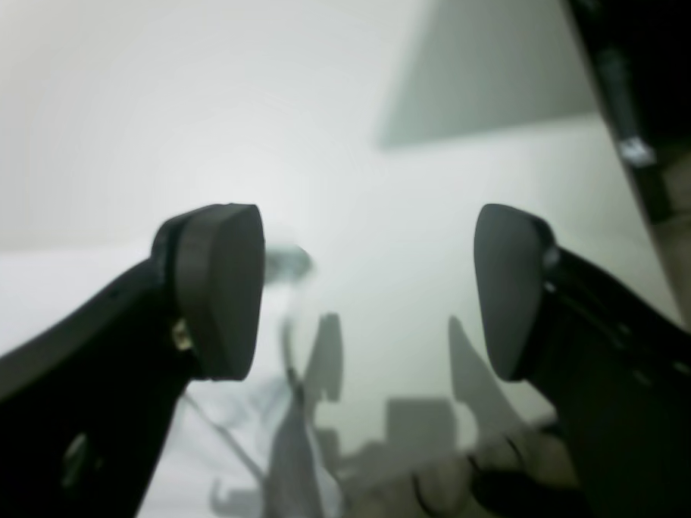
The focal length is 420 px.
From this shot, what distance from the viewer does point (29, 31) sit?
0.826ft

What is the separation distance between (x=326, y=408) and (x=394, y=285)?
0.077 meters

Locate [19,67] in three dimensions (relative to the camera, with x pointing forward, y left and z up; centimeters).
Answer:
(24.9, 18.0, 10.7)

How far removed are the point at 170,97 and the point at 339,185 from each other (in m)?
0.108

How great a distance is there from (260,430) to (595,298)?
0.202 meters

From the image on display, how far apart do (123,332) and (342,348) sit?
0.171 meters

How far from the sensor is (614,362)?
59 mm

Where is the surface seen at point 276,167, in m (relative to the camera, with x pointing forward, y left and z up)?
(0.245, 0.039, 0.053)

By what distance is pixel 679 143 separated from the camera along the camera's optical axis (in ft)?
0.848

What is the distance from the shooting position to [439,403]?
0.765ft

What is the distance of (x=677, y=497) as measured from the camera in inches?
1.98

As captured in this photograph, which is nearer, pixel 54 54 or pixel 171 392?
pixel 171 392

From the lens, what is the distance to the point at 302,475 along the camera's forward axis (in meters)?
0.226

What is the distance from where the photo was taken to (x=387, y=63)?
0.257 meters

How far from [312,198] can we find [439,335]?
10.8cm

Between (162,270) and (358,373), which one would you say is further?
(358,373)

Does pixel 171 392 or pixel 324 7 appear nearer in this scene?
pixel 171 392

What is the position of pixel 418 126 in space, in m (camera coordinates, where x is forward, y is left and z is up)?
(0.253, -0.046, 0.082)

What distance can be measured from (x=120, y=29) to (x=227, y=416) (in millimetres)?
229

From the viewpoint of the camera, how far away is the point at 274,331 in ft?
0.770

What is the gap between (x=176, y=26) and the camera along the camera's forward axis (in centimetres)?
25.5
